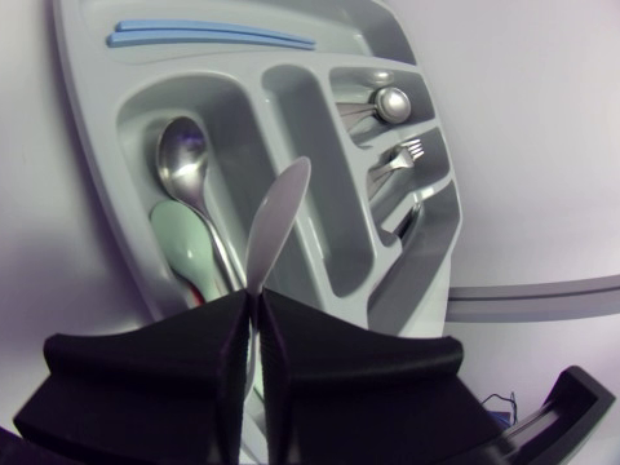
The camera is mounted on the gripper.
Query: what is distance of the blue strip seen at column 206, row 26 to the camera
A) 26 cm
B) 13 cm
Result: B)
Query: Which sits closer to the camera, the spot at column 218, row 172 or the silver spoon seen at column 180, row 147, in this frame?
A) the silver spoon seen at column 180, row 147
B) the spot at column 218, row 172
Result: A)
Query: Which one is closer up, the spot at column 472, row 222 or the pale spoon seen at column 185, row 252?
A) the pale spoon seen at column 185, row 252
B) the spot at column 472, row 222
Result: A)
Query: What distance separates the spot at column 270, row 57 from the camera?
A) 12 cm
B) 20 cm
Result: A)
